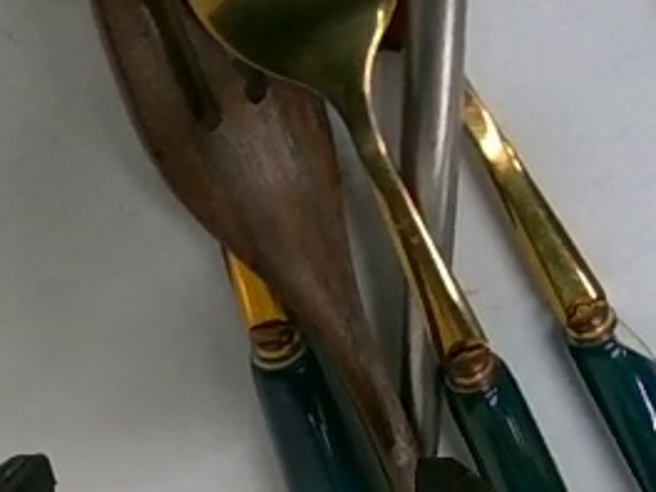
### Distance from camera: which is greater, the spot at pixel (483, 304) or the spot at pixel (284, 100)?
The spot at pixel (483, 304) is deeper.

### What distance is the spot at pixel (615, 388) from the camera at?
16.1 centimeters from the camera.

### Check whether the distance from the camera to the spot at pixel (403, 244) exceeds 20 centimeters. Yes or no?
No

